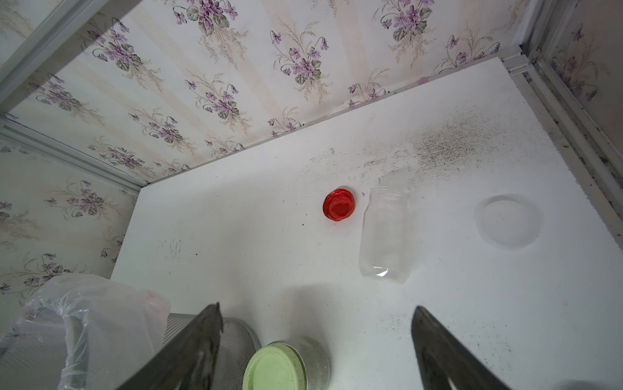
### Which of the green-lidded jar or the red lid would a ball rolled straight from the camera at constant speed take longer to hit, if aimed at each in turn?
the red lid

### Would a line sliding down from the top of the photo reach the green-lidded jar before the red lid?
no

### A horizontal line sweeps down the photo from the top edge. Which of the green-lidded jar or the red lid does it touch first?
the red lid

